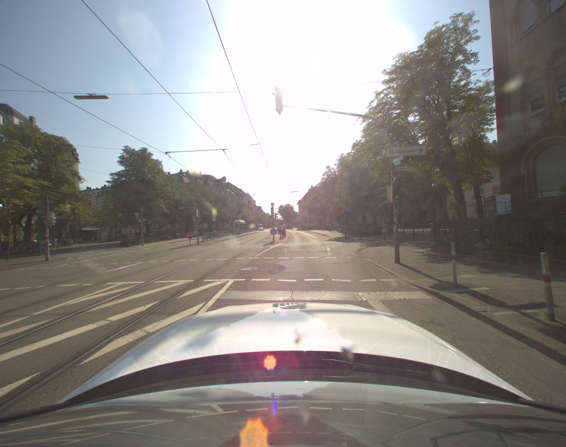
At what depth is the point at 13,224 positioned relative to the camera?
28111 mm

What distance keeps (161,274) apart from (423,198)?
4235 cm

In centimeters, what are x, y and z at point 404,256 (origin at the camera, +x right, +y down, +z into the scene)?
(486, 139, 873)

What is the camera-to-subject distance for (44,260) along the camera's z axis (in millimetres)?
13932

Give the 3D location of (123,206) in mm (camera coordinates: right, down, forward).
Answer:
(-23722, -2288, 30817)

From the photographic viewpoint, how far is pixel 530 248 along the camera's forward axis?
597 centimetres

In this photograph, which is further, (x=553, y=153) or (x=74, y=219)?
(x=74, y=219)

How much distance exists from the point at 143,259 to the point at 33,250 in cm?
1807

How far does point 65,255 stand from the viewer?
674 inches

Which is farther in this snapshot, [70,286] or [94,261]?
[94,261]

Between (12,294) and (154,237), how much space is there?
89.1 feet

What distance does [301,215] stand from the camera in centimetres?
7642

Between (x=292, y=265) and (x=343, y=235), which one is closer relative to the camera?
(x=292, y=265)

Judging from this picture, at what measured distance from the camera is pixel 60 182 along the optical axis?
29.4 m

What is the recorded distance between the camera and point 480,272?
5.61m

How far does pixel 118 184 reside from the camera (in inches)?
1063

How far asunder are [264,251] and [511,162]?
14103 millimetres

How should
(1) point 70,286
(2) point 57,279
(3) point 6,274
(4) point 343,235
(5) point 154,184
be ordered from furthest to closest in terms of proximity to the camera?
(5) point 154,184 → (4) point 343,235 → (3) point 6,274 → (2) point 57,279 → (1) point 70,286

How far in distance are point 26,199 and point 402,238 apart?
3197 centimetres

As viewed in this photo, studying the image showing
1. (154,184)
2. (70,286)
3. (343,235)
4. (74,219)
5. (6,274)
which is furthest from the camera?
(74,219)

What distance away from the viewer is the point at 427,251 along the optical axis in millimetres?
9269

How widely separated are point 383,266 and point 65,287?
9.81 m

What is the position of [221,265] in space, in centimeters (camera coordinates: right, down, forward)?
(-265, 171, 852)
